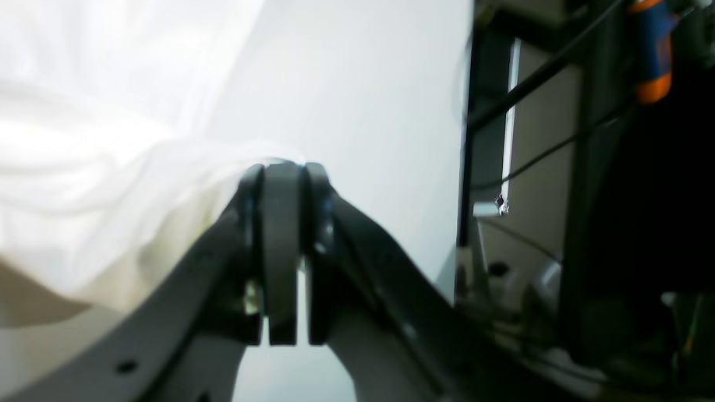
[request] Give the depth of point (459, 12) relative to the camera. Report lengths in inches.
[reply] about 14.4 inches
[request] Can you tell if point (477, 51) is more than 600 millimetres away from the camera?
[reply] no
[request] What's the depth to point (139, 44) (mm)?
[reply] about 218 millimetres
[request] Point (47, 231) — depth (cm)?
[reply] about 19.4 centimetres
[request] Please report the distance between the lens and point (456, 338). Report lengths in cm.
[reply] about 6.5 centimetres
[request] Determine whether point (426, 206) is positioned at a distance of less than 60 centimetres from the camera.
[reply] yes
